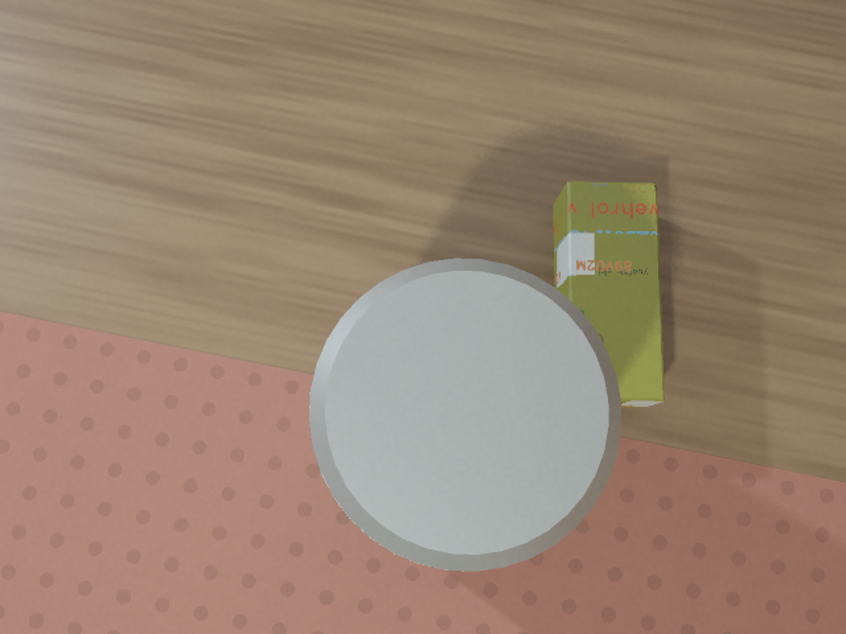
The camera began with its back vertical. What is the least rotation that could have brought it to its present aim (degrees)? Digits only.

80

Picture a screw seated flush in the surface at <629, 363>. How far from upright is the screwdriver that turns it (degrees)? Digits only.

0

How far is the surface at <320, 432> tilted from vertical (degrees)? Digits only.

46

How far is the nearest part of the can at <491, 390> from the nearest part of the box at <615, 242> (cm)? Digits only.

0.5

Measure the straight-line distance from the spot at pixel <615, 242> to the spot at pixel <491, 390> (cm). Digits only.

11.3

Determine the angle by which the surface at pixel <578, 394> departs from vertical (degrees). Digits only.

90

